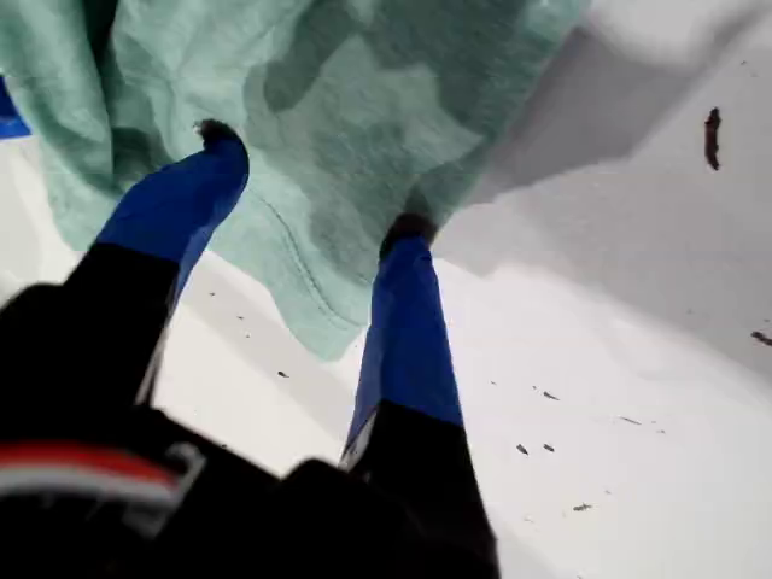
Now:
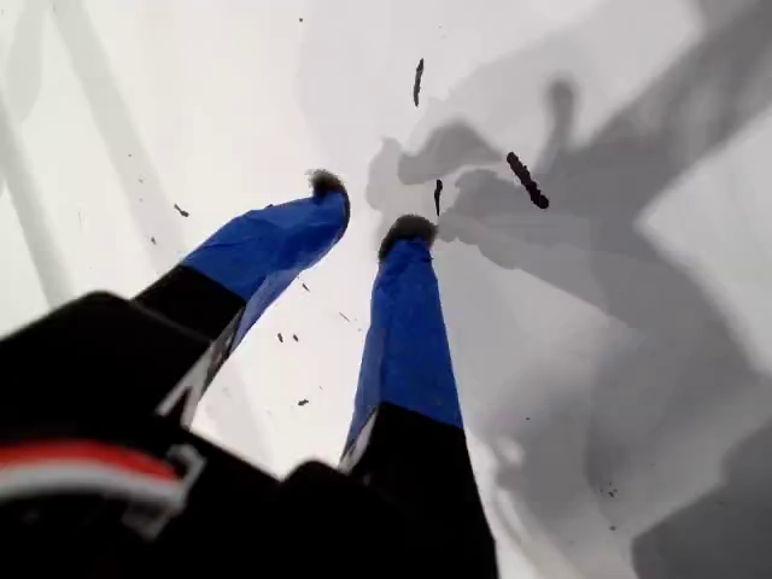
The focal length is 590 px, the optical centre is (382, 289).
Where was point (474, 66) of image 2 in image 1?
out of view
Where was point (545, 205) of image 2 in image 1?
out of view
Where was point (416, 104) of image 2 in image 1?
[716, 163]
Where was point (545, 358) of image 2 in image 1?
out of view
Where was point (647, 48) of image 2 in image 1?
out of view
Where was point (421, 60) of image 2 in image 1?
[715, 111]
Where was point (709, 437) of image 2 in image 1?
out of view
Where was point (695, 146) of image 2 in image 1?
out of view
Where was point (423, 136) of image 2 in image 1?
[738, 198]
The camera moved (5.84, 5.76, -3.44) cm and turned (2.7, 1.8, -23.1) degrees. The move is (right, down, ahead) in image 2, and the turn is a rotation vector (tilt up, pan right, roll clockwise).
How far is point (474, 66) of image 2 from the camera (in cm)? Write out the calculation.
In image 1: out of view, so can't triangulate
Depth ≈ 14.4 cm
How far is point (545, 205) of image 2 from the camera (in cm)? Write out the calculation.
In image 1: out of view, so can't triangulate
Depth ≈ 14.3 cm
